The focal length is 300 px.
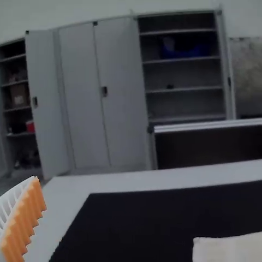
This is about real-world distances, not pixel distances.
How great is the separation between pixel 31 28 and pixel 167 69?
1.94 m

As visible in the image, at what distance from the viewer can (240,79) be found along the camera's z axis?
3.75 meters

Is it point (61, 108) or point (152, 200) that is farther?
point (61, 108)

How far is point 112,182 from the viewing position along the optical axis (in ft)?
3.45

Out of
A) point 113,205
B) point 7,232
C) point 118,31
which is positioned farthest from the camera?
point 118,31

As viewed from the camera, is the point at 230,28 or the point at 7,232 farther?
the point at 230,28

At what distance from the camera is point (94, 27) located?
3.38 metres

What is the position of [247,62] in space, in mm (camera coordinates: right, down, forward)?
(1527, -918, 3680)

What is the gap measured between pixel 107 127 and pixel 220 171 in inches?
103.51

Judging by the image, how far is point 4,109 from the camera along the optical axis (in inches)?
146.66

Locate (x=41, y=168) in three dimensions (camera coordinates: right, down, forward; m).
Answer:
(-1.243, 0.511, 3.915)

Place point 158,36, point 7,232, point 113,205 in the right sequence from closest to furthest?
point 7,232, point 113,205, point 158,36

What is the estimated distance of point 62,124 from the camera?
363.2 centimetres

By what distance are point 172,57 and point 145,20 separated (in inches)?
23.22

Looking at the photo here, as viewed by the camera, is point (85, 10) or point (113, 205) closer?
point (113, 205)

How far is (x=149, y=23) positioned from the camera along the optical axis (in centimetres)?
351.6

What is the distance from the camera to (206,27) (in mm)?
3433

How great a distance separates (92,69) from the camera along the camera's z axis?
3480mm

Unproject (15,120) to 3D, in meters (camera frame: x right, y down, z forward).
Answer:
(-1.647, -0.155, 3.936)

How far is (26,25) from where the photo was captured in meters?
3.65

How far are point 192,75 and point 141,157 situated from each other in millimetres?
1201

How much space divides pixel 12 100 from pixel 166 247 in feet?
12.40

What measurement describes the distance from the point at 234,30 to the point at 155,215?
3518mm
